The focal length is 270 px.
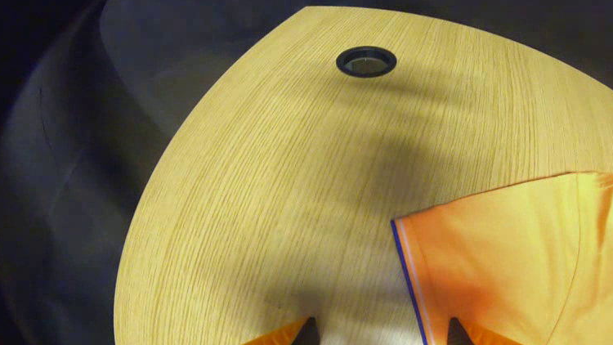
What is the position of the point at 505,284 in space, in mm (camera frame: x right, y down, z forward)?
(125, 79, 117)

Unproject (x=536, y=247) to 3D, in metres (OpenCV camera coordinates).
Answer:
(0.155, 0.054, 0.120)

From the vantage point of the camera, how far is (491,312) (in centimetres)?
11.1

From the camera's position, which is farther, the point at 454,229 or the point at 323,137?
the point at 323,137

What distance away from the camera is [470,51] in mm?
226

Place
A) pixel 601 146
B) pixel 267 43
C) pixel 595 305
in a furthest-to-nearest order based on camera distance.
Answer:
pixel 267 43 → pixel 601 146 → pixel 595 305

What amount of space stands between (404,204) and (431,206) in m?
0.019

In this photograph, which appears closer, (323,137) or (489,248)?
(489,248)

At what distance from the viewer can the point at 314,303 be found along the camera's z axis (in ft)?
0.486

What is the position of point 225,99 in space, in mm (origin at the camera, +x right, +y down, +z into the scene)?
(-90, -88, 260)

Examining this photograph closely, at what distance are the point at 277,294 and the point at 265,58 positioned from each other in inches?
10.81

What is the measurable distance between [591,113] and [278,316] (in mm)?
384

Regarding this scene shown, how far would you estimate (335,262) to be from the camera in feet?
0.514

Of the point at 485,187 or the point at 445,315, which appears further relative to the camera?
the point at 485,187

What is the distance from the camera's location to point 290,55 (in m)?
0.274

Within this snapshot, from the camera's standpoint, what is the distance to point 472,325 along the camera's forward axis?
0.330ft

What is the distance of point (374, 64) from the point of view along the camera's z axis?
0.242m

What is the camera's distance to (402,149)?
184 mm

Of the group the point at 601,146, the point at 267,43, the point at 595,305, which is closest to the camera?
the point at 595,305

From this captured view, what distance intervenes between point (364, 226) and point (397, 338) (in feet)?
0.285

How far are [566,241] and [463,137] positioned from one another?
0.125 m

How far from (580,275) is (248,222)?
25.6 centimetres

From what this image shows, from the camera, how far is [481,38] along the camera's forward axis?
23.4cm
